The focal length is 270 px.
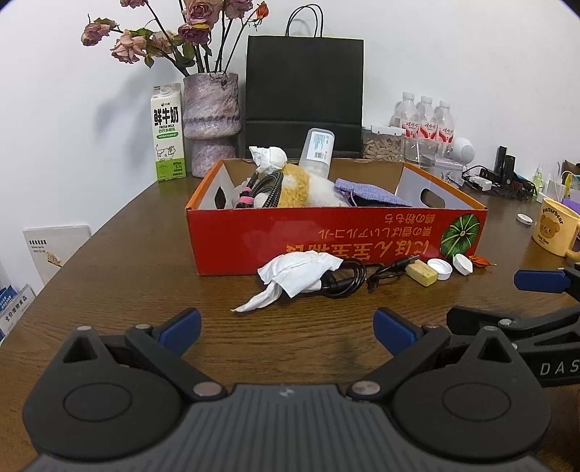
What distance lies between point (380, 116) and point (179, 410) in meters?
0.75

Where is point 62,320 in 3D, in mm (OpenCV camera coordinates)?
(-218, 75, 187)

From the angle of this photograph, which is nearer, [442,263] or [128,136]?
[442,263]

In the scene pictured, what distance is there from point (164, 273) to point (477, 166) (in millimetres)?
837

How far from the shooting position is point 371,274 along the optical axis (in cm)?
26.0

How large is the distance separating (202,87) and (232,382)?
1.786 feet

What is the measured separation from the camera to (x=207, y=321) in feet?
0.68

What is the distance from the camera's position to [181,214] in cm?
40.3

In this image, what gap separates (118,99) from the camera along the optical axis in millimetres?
571

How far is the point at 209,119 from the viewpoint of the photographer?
0.51 m

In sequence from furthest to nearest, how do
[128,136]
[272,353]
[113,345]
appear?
[128,136], [272,353], [113,345]

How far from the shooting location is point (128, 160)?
656 millimetres

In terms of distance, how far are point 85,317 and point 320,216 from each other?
0.24 meters

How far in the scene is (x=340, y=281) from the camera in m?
0.23

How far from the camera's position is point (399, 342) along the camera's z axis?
10.7cm

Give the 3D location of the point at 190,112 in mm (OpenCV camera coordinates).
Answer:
(-211, -283, 511)

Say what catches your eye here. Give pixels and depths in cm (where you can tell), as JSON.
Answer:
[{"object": "coiled black cable", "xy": [345, 283]}, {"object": "yellow mug", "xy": [552, 227]}, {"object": "red cardboard box", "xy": [326, 240], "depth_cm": 24.8}, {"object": "clear bottle", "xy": [317, 151]}, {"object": "purple pouch", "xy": [366, 192], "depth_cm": 34.0}, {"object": "crumpled white tissue", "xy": [295, 274], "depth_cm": 21.4}]

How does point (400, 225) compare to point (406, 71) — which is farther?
point (406, 71)
